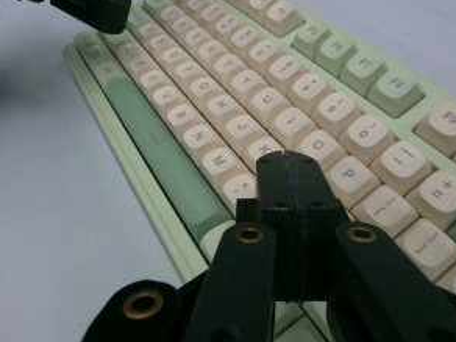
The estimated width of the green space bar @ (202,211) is 0.7 inches.
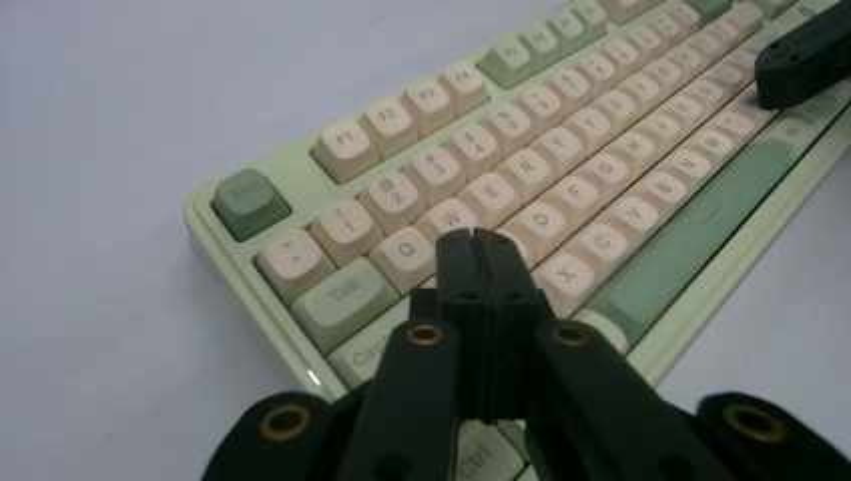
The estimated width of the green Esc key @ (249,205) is 0.8 inches.
